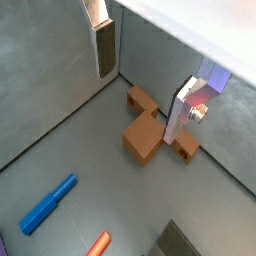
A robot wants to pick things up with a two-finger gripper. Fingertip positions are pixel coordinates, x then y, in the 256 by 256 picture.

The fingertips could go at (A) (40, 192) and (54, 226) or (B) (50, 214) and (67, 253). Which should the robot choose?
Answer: A

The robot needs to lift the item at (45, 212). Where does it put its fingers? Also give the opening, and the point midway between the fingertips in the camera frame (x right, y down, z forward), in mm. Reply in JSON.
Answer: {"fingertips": [[47, 193], [58, 214]], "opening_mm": 39, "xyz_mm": [-129, 99, 277]}

